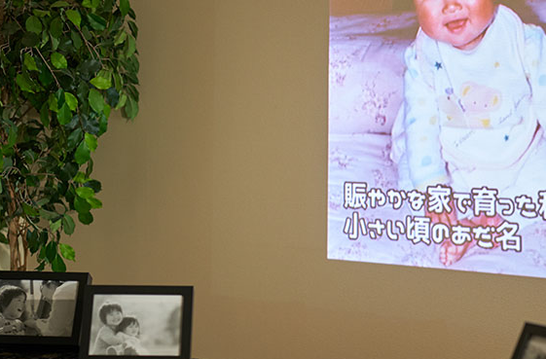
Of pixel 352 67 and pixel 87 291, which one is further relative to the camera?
pixel 352 67

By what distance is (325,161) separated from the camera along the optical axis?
3186 millimetres

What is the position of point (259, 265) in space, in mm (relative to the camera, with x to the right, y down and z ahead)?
(-51, 324, 3354)

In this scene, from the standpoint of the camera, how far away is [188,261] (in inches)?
140

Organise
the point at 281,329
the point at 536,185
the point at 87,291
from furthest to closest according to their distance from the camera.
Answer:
the point at 281,329, the point at 536,185, the point at 87,291

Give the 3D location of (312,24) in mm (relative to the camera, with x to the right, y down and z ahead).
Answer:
(145, -563, 3213)

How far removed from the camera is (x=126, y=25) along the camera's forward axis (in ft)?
12.1

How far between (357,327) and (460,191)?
62 cm

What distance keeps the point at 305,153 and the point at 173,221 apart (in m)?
0.68

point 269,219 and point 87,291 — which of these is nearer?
point 87,291

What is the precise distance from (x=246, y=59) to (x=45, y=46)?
738 mm

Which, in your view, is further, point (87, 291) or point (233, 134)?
point (233, 134)

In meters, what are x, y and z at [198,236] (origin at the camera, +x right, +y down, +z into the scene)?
(-0.30, 0.23, 3.53)

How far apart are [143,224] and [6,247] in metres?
0.66

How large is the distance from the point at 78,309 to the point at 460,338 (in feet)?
4.22

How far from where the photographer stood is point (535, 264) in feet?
8.95

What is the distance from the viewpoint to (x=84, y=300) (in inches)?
82.9

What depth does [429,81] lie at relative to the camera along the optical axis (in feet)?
9.63

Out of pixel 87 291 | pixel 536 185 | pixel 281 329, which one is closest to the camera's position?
pixel 87 291

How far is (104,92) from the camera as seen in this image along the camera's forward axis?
11.2 ft

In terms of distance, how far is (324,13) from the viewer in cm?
318

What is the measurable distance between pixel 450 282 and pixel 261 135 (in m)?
0.92

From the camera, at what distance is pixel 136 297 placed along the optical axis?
2053 mm
